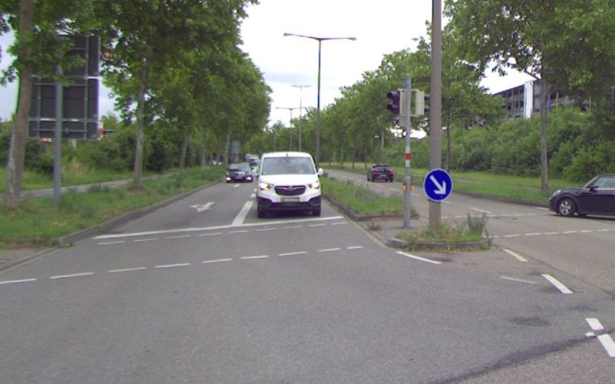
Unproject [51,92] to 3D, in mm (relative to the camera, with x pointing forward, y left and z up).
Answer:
(21317, 7287, 2793)

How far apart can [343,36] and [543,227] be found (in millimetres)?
35054

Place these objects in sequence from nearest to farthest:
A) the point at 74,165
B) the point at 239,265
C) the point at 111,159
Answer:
the point at 239,265 → the point at 74,165 → the point at 111,159

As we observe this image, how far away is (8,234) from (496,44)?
1016 inches

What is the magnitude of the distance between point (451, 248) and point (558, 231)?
5.32 m

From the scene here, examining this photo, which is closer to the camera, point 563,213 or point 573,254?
point 573,254

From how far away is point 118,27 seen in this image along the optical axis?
2871 cm

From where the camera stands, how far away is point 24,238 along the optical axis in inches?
536

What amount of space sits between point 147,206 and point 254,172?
16.7 feet

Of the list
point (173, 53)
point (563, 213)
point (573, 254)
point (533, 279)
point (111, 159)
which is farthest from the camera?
point (111, 159)

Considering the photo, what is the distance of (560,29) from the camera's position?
2773cm

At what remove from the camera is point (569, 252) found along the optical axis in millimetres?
11989

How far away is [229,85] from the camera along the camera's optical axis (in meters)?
49.0

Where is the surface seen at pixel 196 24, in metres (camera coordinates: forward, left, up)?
(28.88, 4.41, 6.54)

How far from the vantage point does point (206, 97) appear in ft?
161

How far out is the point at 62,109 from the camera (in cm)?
2118

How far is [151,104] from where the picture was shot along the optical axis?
152ft

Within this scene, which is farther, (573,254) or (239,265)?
(573,254)

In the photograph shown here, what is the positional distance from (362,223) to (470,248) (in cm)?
540

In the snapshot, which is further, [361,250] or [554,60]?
[554,60]

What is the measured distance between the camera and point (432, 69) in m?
47.0

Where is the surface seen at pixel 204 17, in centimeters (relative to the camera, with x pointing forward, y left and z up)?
(2942, 414, 694)

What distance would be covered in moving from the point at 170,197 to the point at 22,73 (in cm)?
1186
